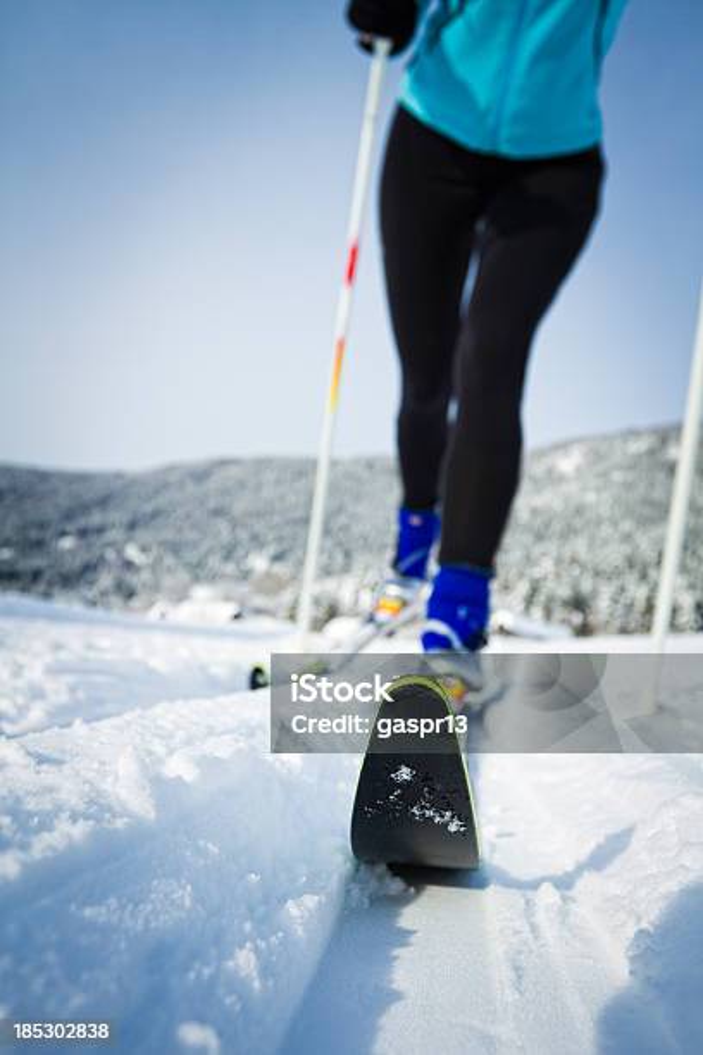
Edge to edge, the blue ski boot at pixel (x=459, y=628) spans 100 mm.
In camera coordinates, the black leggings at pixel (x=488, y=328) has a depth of 1113 mm.
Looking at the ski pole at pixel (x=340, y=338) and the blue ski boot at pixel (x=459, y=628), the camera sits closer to the blue ski boot.
